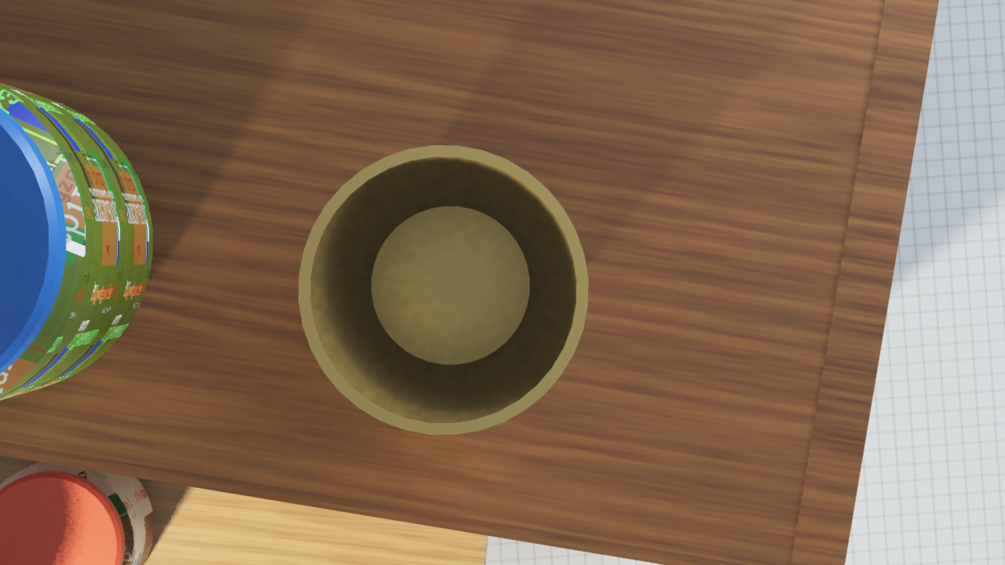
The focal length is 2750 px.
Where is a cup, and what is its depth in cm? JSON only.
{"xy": [443, 289], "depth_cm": 78.6}
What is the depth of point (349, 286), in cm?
75.1
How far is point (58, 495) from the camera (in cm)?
125.0
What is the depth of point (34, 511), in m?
1.250
